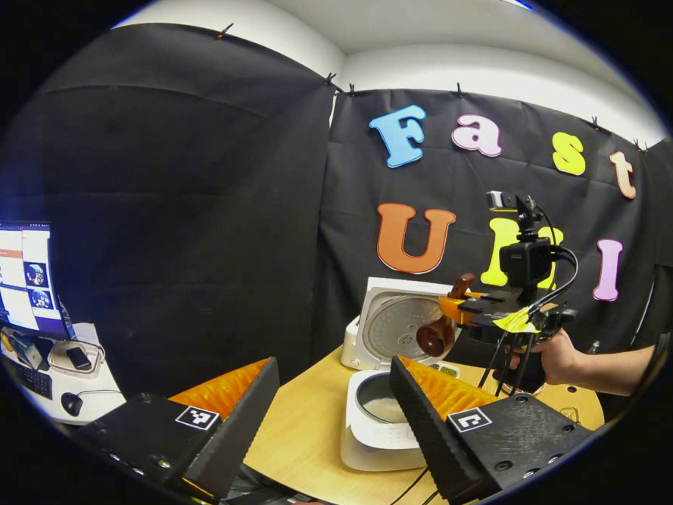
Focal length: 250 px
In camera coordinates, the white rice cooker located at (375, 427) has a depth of 11.3 in.
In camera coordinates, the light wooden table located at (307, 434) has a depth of 14.2 in.
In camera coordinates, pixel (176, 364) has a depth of 23.7 in.
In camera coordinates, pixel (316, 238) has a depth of 41.7 in.
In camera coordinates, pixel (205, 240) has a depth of 26.6 in.
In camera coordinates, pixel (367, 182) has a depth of 39.2 in.
